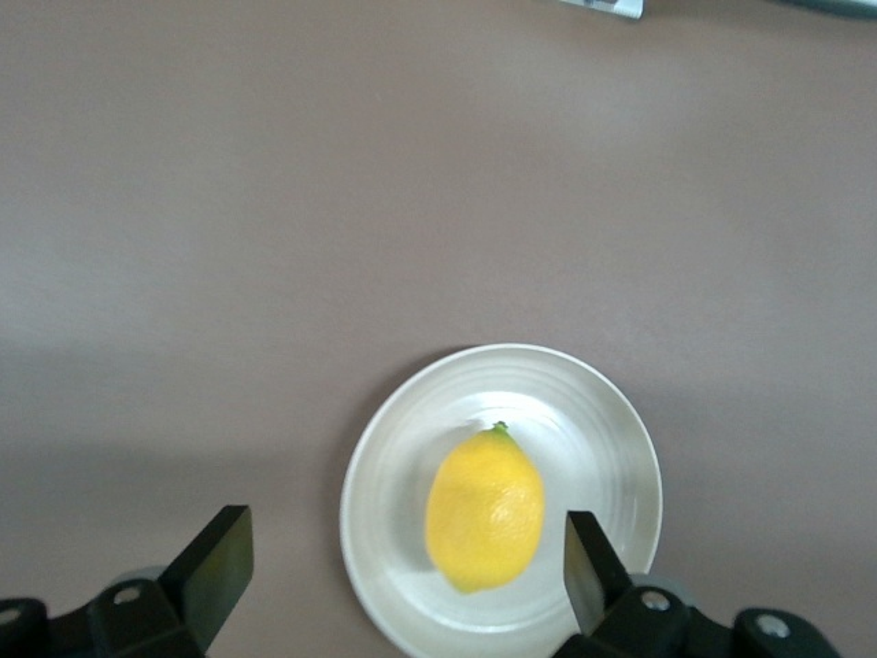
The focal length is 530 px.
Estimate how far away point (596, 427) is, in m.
0.337
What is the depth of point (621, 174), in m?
0.362
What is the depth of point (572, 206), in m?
0.354
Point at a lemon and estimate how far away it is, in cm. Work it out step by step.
Location: (484, 509)
Endpoints: (446, 461), (523, 571)
Span in the image = √((523 − 446)² + (571 − 461)²) = 134 px
Real span ≈ 6.8 cm
Depth = focal length × real span / span in the image = 530 × 6.8 / 134 = 26.9 cm
